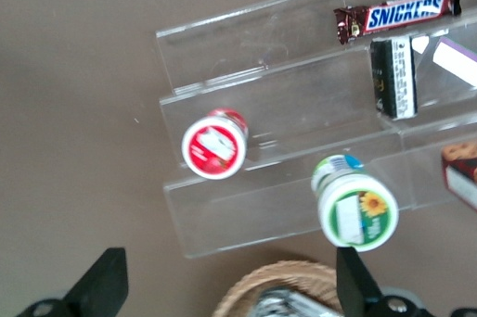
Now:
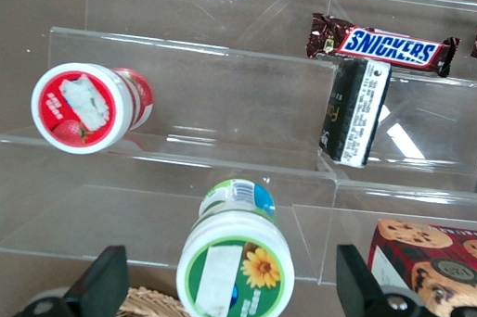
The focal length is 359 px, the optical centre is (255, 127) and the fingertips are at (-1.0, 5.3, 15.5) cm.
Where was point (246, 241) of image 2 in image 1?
[357, 191]
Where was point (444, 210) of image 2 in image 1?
out of view
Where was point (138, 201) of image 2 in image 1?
[268, 195]
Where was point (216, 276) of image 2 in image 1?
[347, 218]
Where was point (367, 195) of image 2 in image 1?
[426, 134]
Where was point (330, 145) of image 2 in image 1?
[386, 109]
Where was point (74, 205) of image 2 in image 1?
[226, 213]
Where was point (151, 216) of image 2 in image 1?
[280, 202]
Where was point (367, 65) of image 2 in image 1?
[391, 43]
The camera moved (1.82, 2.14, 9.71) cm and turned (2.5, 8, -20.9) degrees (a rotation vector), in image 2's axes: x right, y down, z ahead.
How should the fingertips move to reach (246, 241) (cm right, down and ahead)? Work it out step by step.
Match in image 1: (357, 191)
Lens distortion: small
Without the rotation = (357, 191) rotated by (-2.5, -8, 20.9) degrees = (275, 228)
Shift in x = 275 - 246 = 29 px
Pixels from centre = 275 - 255 = 20 px
Depth = (focal length * move right - pixels from centre * move ahead) / shift = (359 * 1.82 - 20 * 9.71) / 29 = (653.38 - 194.2) / 29 = 459.18 / 29 = 15.8 cm
Right of the camera = (x - centre x) * depth / focal length = (246 - 255) * 15.8 / 359 = -0.4 cm
Down from the camera = (y - centre y) * depth / focal length = (241 - 127) * 15.8 / 359 = 5.0 cm
From the fingertips = (right, down, depth) - fingertips = (-0.4, 5.0, 15.8) - (-1.0, 5.3, 15.5) = (0.6, -0.3, 0.3) cm
If I closed now, would that point be between the fingertips? yes
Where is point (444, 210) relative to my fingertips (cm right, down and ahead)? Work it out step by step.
Match in image 1: out of view, so can't triangulate
Depth by eye: about 25.3 cm
Right of the camera: about 13.5 cm
Down from the camera: about 6.0 cm
From the fingertips = (right, down, depth) - fingertips = (13.5, 6.0, 25.3) - (-1.0, 5.3, 15.5) = (14.5, 0.7, 9.8) cm
If I closed now, would that point be between the fingertips? no
